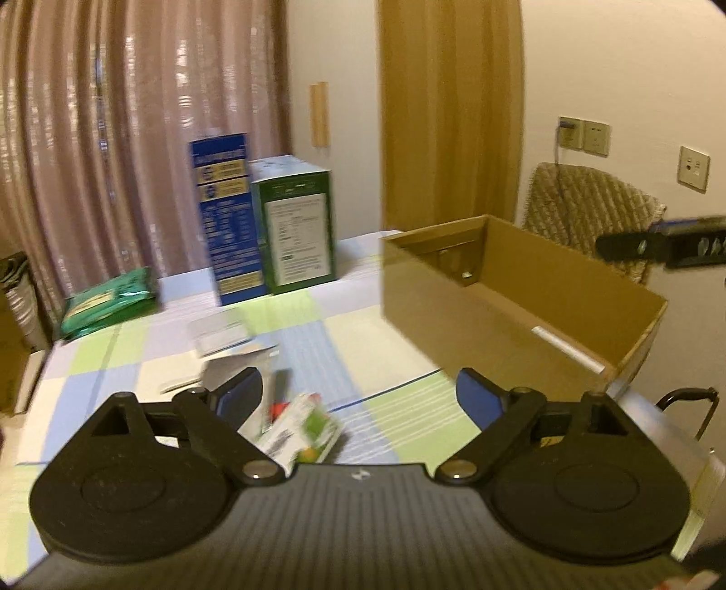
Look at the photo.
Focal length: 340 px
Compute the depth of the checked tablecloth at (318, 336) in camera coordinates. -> 480 millimeters
